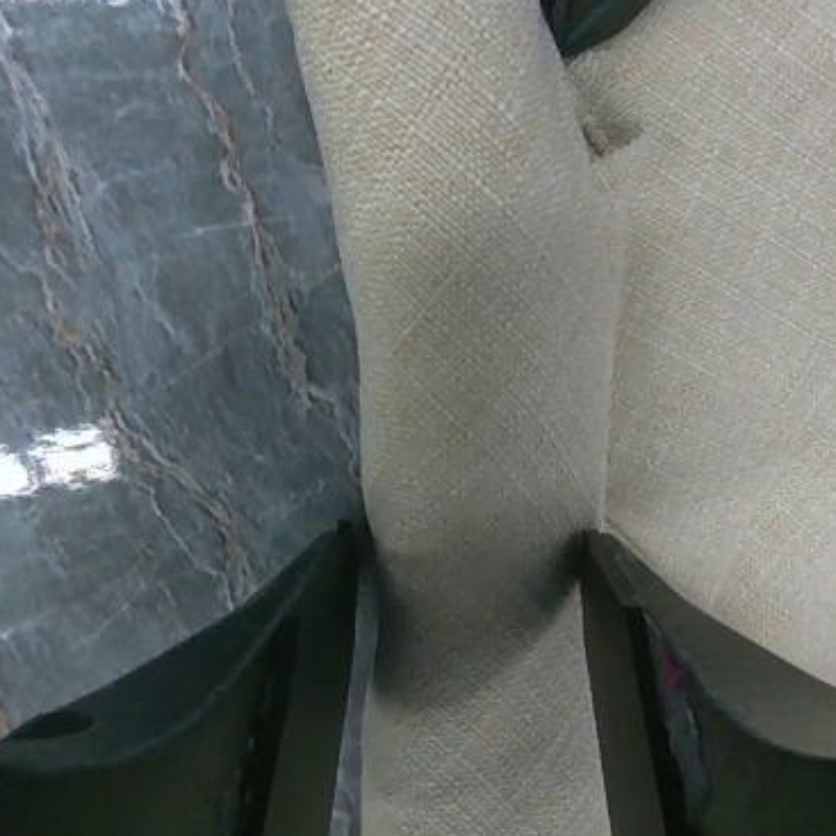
gripper advance to level with the napkin near x=463, y=338	0.9 cm
